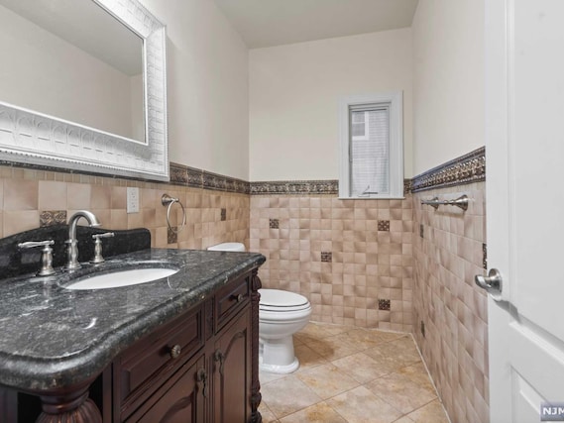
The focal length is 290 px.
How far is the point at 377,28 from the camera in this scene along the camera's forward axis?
8.30 feet

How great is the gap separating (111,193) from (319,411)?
152 centimetres

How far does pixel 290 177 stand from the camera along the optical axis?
276 cm

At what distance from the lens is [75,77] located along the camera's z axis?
3.47 feet

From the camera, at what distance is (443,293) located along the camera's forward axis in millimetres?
1585

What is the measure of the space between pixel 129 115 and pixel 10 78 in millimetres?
479

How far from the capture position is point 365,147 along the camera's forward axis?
269cm

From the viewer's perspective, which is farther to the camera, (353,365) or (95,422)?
(353,365)

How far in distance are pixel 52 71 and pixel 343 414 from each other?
2001 mm

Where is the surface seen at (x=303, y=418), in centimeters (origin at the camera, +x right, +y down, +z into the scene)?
(11, 107, 150)

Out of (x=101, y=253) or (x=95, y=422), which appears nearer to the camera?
(x=95, y=422)

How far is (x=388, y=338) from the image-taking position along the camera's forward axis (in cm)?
245

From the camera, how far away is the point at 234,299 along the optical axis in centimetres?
106

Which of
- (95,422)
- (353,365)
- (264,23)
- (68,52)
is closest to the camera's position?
(95,422)

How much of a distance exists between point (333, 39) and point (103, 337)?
295 centimetres

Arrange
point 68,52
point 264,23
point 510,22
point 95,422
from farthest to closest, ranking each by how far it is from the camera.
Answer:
point 264,23 → point 68,52 → point 510,22 → point 95,422

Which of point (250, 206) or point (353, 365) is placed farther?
point (250, 206)

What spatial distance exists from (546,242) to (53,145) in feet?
4.54

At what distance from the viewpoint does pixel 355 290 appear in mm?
2633

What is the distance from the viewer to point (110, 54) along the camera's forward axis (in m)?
1.21

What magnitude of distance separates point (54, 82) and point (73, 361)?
102cm

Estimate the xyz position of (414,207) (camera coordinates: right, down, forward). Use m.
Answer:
(1.08, -0.03, 2.42)

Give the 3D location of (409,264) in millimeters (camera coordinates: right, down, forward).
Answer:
(1092, 460, 2538)
